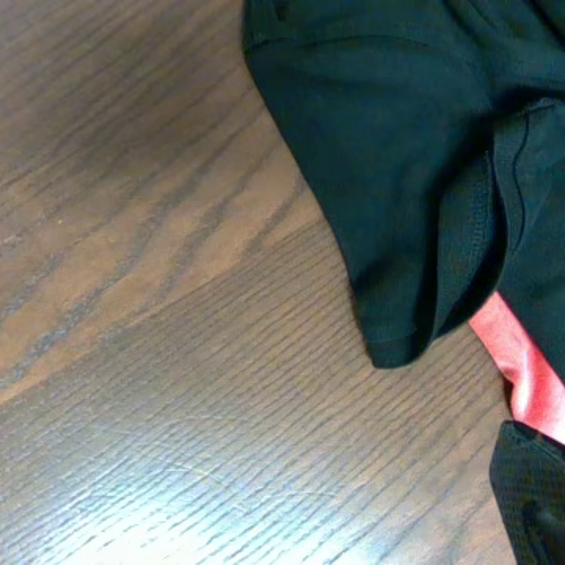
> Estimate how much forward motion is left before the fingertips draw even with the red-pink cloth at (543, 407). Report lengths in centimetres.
13.1 centimetres
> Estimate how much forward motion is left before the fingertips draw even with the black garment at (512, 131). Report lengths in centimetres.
17.2 centimetres
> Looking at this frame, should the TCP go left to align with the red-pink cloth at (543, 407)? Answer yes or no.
No
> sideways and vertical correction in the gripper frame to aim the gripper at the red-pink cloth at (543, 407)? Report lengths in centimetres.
15.1 centimetres right, then 9.0 centimetres down
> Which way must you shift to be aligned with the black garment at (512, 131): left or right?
Right
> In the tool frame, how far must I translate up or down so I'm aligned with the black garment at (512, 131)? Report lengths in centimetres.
3.7 centimetres up
